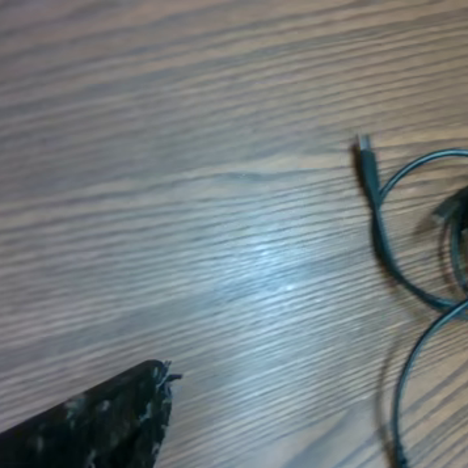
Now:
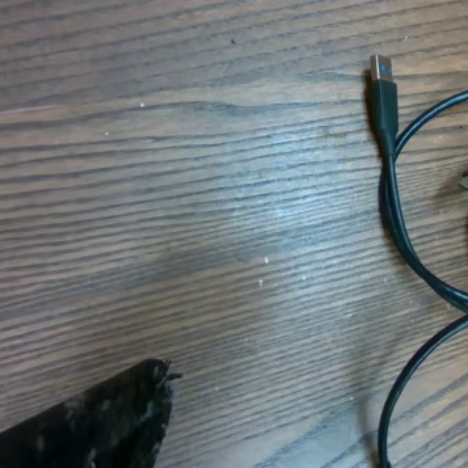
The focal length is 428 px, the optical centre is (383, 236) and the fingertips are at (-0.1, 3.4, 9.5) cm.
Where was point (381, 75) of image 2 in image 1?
[364, 148]
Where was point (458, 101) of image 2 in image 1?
[421, 162]
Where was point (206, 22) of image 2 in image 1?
[235, 118]
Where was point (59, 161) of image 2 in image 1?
[132, 220]
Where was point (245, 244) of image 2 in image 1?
[272, 276]
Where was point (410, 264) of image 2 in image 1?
[402, 283]
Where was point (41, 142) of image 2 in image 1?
[118, 206]
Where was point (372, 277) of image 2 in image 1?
[372, 297]
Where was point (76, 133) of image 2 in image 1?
[143, 199]
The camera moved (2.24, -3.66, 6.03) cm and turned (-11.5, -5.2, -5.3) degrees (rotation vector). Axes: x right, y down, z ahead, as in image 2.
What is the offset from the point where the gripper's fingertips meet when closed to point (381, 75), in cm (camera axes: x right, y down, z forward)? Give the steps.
Match in image 1: (364, 148)
Lens distortion: small
With the camera's turn undone = (364, 148) rotated by (11.5, 5.2, 5.3) degrees = (416, 54)
Parallax in x = 416 - 381 = 35 px
Pixels from centre = 416 - 383 = 33 px
Depth = (focal length * move right - pixels from centre * move ahead) / parallax = (428 * 2.24 - 33 * 6.03) / 35 = (958.72 - 198.99) / 35 = 759.73 / 35 = 21.7 cm
Right of the camera = (x - centre x) * depth / focal length = (381 - 383) * 21.7 / 428 = -0.1 cm
Down from the camera = (y - centre y) * depth / focal length = (75 - 236) * 21.7 / 428 = -8.2 cm
Offset = (right, down, depth) - fingertips = (-0.1, -8.2, 21.7) - (-0.1, 3.4, 9.5) = (0.0, -11.6, 12.2) cm
Is that point where the fingertips would close? no
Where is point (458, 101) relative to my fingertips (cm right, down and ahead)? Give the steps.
Match in image 1: (421, 162)
Lens distortion: small
With the camera's turn undone = (421, 162) rotated by (11.5, 5.2, 5.3) degrees = (475, 74)
Parallax in y = 74 - 101 = -27 px
Pixels from centre = 74 - 236 = -162 px
Depth = (focal length * move down - pixels from centre * move ahead) / parallax = (428 * (-3.66) - (-162) * 6.03) / (-27) = (-1566.48 - (-976.86)) / (-27) = -589.62 / (-27) = 21.8 cm
Right of the camera = (x - centre x) * depth / focal length = (458 - 383) * 21.8 / 428 = 3.8 cm
Down from the camera = (y - centre y) * depth / focal length = (101 - 236) * 21.8 / 428 = -6.9 cm
Offset = (right, down, depth) - fingertips = (3.8, -6.9, 21.8) - (-0.1, 3.4, 9.5) = (3.9, -10.3, 12.3) cm
Is that point where the fingertips would close? no
